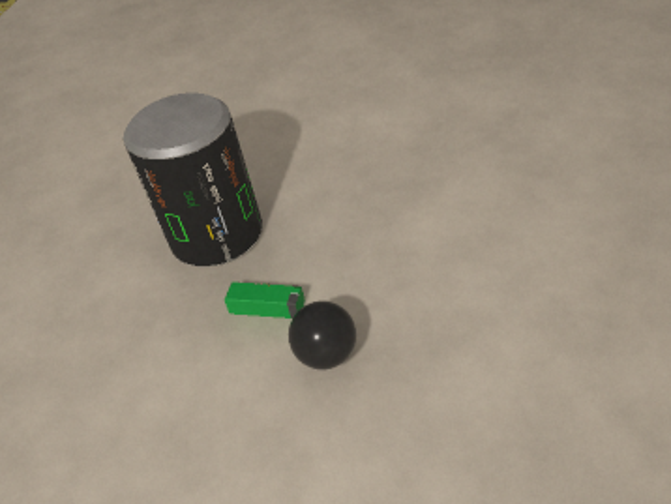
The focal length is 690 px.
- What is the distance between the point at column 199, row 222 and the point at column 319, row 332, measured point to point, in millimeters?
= 132
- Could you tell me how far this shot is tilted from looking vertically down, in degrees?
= 46
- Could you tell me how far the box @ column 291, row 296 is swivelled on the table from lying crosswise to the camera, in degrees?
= 12
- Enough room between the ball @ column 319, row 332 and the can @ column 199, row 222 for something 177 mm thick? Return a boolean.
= False
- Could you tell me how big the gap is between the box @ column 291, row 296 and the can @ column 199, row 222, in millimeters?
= 33
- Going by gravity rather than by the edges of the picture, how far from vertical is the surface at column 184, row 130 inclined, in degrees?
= 90
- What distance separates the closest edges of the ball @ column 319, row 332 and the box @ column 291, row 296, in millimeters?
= 17
